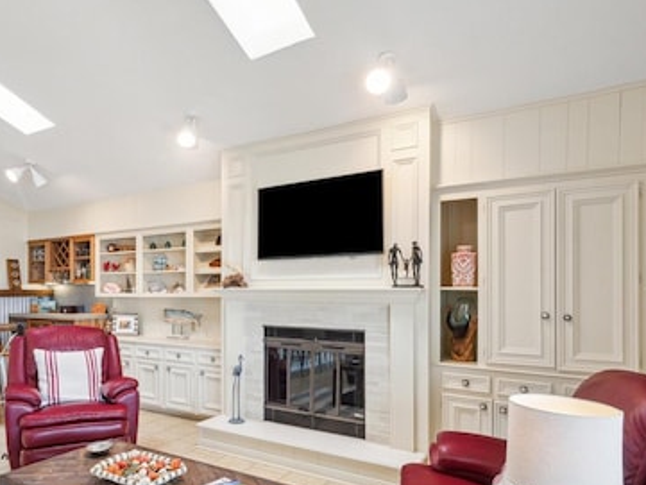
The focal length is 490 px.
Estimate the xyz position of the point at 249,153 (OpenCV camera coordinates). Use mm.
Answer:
(-658, -755, 4196)

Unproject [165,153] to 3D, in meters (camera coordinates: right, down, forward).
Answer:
(-1.48, -0.83, 4.41)

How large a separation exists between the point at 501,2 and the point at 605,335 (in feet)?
6.66

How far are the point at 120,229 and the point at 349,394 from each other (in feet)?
10.6

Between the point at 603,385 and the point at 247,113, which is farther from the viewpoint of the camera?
the point at 247,113

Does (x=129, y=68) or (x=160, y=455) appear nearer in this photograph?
(x=160, y=455)

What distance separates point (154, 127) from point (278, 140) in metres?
1.06

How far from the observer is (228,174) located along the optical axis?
426 cm

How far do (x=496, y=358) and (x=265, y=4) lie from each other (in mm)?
2781

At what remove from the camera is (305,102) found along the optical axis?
3.67 metres

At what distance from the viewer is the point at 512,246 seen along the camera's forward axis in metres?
3.61

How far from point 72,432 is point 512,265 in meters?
3.12

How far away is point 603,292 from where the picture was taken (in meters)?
3.38

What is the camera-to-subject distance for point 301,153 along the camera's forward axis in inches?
159

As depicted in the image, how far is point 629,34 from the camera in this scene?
311 centimetres

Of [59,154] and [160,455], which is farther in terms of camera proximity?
[59,154]

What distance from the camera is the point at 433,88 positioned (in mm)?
3507

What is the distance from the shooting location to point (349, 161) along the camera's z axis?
3.87 m

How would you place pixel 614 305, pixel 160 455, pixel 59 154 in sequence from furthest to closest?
pixel 59 154
pixel 614 305
pixel 160 455

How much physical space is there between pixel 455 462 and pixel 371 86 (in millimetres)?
2061

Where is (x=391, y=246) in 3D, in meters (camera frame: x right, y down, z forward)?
(0.45, 0.04, 3.70)

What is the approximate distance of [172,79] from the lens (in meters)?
3.50

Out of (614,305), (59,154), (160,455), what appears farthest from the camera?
(59,154)
